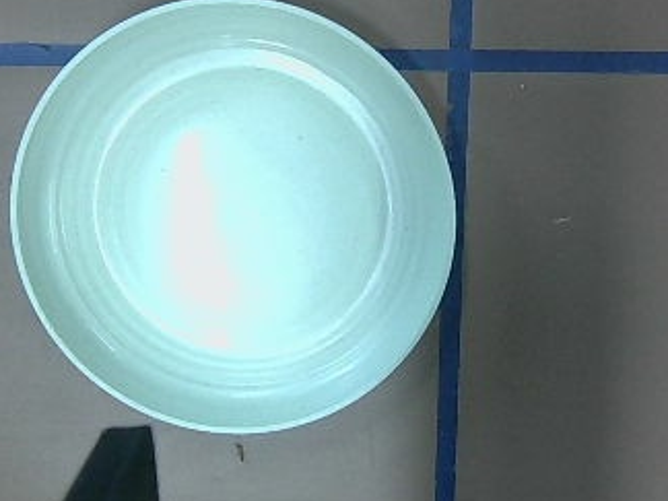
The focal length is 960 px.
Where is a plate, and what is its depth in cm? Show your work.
Pixel: (231, 196)
Edge pixels: (11, 214), (454, 214)
Span in the image = 454 - 11 = 443 px
True span ≈ 19.6 cm
Distance = focal length × true span / span in the image = 960 × 19.6 / 443 = 42.5 cm
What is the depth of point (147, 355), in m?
0.450
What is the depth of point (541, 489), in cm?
47.7
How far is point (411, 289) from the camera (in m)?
0.438
